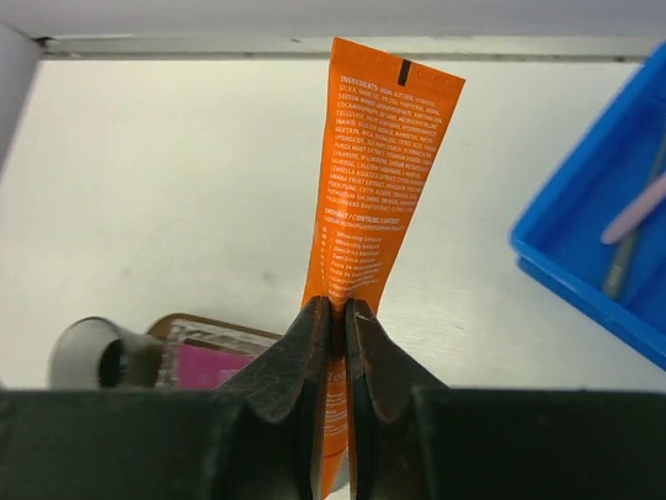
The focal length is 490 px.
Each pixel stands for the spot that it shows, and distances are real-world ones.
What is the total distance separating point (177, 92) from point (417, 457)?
2.185ft

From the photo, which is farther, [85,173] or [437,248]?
[85,173]

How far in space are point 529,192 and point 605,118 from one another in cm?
10.1

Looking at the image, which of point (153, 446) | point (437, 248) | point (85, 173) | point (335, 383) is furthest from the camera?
point (85, 173)

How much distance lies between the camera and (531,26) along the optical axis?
0.474 metres

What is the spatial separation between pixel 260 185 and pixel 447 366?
28.2cm

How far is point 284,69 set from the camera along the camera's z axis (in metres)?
0.577

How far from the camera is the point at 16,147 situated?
72.4cm

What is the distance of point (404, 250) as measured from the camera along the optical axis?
0.471 meters

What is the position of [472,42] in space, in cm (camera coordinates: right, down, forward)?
(14.7, -22.0, 50.6)

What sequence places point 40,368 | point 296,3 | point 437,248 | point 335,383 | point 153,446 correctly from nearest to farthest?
point 153,446
point 335,383
point 437,248
point 296,3
point 40,368

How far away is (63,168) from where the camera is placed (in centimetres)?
67.6

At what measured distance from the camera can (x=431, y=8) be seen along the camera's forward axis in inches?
19.18

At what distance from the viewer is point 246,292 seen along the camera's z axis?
1.718 feet

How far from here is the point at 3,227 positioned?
69.2 centimetres

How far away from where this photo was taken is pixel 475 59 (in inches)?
19.64

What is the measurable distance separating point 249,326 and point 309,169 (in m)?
0.181

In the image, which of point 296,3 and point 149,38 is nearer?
point 296,3

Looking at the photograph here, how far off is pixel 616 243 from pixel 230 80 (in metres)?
0.466

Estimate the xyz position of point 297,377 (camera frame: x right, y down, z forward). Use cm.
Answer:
(-0.6, 2.2, 8.5)

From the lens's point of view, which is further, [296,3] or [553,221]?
[296,3]

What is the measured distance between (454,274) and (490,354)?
0.078 meters

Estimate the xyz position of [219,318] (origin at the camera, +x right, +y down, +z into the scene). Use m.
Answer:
(-0.122, 0.074, 0.527)
